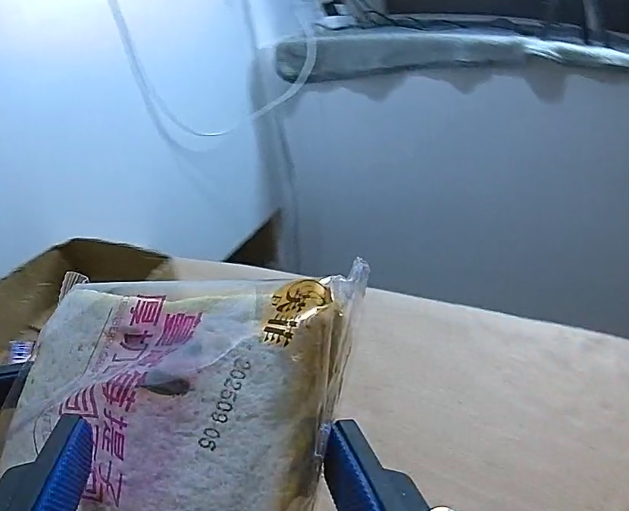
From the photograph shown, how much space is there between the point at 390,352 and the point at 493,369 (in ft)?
0.26

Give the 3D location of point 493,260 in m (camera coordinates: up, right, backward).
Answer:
(-0.002, 0.315, -0.776)

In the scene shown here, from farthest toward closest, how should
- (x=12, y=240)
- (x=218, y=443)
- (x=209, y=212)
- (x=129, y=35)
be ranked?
(x=209, y=212) > (x=129, y=35) > (x=12, y=240) > (x=218, y=443)

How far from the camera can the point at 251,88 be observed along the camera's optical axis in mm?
787

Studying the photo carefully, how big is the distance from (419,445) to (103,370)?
0.21 m

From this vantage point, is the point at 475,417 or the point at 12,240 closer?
the point at 475,417

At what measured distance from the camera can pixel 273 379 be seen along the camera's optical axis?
105 mm

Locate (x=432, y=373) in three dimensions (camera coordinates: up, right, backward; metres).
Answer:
(-0.081, 0.087, -0.322)

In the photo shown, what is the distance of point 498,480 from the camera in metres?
0.24

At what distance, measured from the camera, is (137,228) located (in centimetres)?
57.6

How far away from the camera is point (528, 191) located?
700mm

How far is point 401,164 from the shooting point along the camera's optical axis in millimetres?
780

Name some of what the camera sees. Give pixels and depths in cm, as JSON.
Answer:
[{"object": "tan table", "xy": [542, 472], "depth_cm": 23.9}, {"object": "wrapped bread slice", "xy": [193, 427], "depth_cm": 10.2}]

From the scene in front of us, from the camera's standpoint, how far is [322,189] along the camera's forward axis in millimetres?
864

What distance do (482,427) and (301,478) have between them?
8.66 inches

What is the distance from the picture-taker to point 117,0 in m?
0.49

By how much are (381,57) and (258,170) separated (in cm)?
30.1

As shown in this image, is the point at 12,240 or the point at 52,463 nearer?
the point at 52,463
